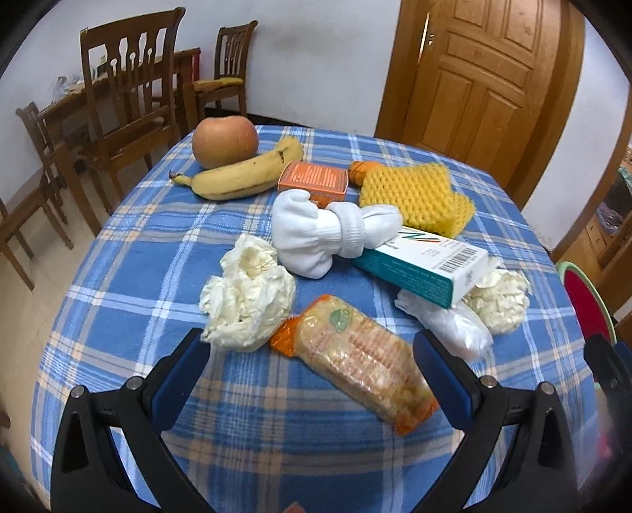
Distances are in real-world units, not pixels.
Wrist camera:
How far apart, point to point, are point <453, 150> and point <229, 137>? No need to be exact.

59 in

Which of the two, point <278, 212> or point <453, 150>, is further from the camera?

Point <453, 150>

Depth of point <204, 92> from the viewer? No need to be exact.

43 in

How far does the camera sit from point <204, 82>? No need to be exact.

48 in

